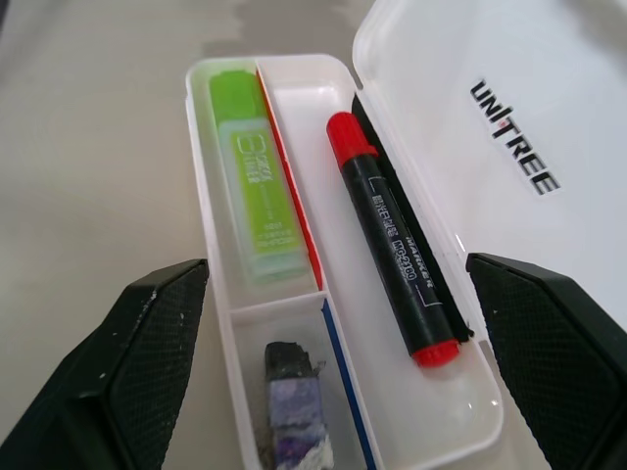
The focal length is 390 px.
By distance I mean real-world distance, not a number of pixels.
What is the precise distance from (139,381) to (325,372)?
0.326ft

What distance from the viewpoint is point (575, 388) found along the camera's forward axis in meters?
0.063

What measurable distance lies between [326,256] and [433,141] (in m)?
0.079

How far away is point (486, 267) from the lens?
94 millimetres

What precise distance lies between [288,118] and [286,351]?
5.53 inches

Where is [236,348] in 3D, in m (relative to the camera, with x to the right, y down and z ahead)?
(-0.028, 0.044, 0.151)

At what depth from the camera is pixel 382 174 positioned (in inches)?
7.32

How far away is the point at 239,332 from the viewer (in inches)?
6.12

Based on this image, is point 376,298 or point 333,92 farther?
point 333,92

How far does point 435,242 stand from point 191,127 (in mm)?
131

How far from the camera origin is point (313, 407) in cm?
12.6

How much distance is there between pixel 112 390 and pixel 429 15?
0.679 ft

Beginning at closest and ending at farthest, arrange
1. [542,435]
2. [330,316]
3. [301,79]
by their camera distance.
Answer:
1. [542,435]
2. [330,316]
3. [301,79]

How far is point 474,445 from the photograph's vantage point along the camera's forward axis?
0.465ft

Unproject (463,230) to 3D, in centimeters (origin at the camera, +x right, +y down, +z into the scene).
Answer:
(7.3, -0.2, 18.2)

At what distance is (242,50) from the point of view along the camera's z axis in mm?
258

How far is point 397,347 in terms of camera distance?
0.534ft

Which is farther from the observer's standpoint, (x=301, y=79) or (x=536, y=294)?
(x=301, y=79)

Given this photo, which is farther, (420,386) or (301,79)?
(301,79)

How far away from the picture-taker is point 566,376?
0.065 meters

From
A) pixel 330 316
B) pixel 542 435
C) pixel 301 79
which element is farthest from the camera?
pixel 301 79

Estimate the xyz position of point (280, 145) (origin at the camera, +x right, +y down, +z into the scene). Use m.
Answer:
(-0.014, -0.043, 0.189)

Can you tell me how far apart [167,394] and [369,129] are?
6.68 inches
